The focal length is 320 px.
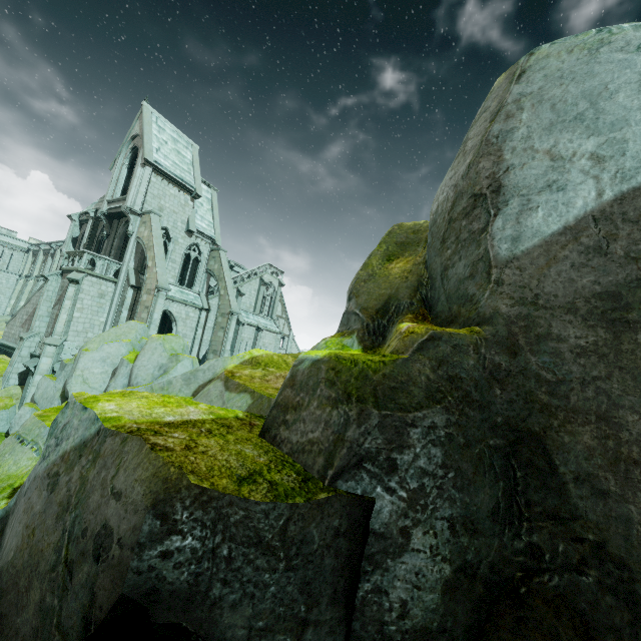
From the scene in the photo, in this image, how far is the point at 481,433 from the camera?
1979mm

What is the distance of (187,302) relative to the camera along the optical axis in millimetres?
28406

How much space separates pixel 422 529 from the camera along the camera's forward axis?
1.84 m

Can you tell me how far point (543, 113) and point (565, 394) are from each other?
2117 mm

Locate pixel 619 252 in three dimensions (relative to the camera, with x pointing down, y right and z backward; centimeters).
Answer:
(-42, 185, -199)

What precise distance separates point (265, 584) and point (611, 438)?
1902 millimetres

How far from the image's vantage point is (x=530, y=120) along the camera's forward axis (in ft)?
8.16

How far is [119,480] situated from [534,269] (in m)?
2.68

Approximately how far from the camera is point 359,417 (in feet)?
6.12

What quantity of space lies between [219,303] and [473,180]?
28007 mm

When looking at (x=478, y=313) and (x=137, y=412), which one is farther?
(x=478, y=313)

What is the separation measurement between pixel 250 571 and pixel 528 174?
3.03m

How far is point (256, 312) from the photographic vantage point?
124 feet

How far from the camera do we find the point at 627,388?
1.72 m

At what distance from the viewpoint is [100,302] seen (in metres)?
23.6

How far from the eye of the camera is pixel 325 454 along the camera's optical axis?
188 centimetres

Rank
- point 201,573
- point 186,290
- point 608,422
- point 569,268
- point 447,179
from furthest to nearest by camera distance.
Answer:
point 186,290
point 447,179
point 569,268
point 608,422
point 201,573

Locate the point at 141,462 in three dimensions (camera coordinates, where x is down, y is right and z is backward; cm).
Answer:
(66, -83, -150)

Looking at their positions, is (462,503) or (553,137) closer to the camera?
(462,503)

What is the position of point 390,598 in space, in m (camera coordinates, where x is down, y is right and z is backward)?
(1.54, 0.38, -1.77)

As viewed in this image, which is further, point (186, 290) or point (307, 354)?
point (186, 290)

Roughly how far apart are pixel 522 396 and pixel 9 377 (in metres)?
29.7

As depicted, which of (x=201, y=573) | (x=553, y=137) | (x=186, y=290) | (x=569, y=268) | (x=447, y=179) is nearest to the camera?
(x=201, y=573)
